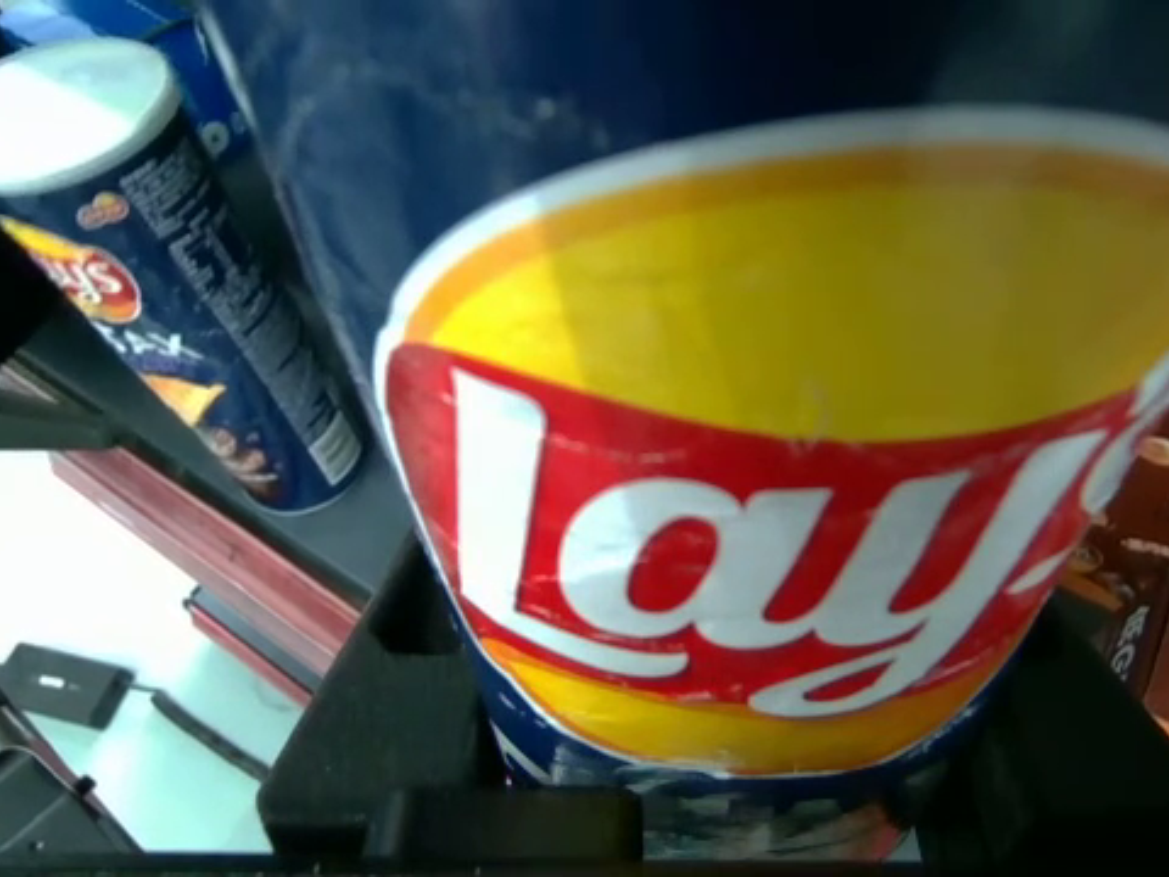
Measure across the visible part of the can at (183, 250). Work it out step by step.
Real size ~ 18.8 cm
Edge pixels: (3, 59), (362, 441)
Size in the image = sqrt((362 - 3)**2 + (441 - 59)**2) = 524 px
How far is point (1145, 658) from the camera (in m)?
0.156
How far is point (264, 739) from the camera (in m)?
1.160
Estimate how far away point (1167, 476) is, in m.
0.247
